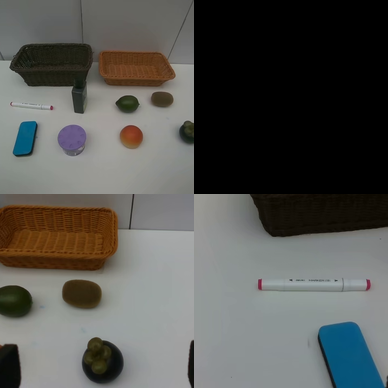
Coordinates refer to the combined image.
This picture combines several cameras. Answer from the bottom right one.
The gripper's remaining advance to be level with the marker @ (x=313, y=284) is 32.1 centimeters.
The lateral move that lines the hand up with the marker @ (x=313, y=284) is 6.2 centimeters right.
